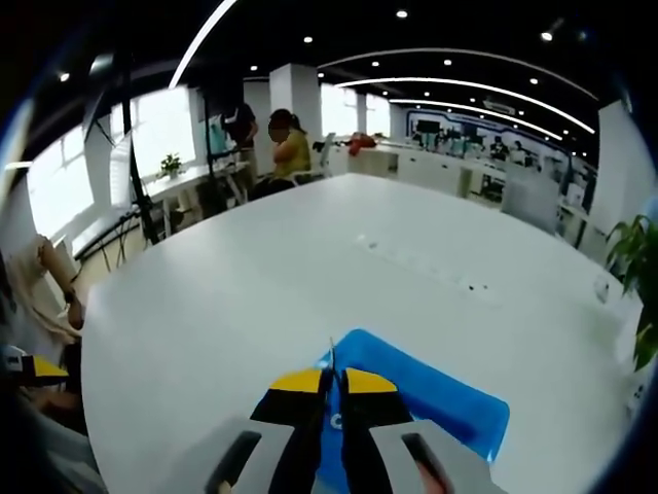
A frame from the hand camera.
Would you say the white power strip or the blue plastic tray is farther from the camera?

the white power strip

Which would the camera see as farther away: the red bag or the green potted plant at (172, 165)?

the red bag

